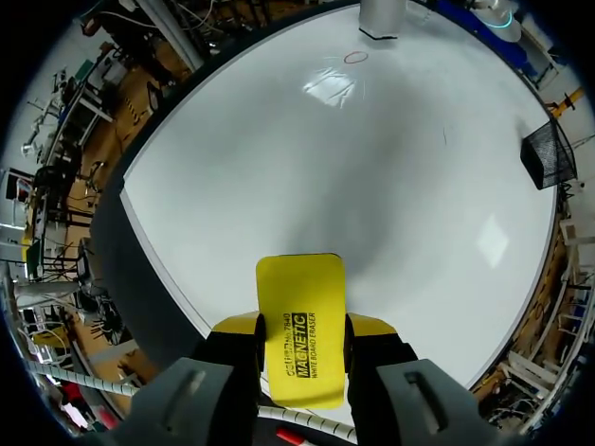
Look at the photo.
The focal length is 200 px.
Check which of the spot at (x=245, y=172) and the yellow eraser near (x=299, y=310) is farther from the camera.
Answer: the spot at (x=245, y=172)
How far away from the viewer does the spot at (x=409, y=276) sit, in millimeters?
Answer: 156 millimeters
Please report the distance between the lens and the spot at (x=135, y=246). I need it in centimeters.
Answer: 20.5 centimeters
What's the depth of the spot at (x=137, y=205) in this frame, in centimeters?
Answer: 21.3 centimeters
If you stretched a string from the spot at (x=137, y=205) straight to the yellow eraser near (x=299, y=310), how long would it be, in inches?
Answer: 10.4 inches
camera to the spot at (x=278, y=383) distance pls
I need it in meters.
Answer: 0.085 meters
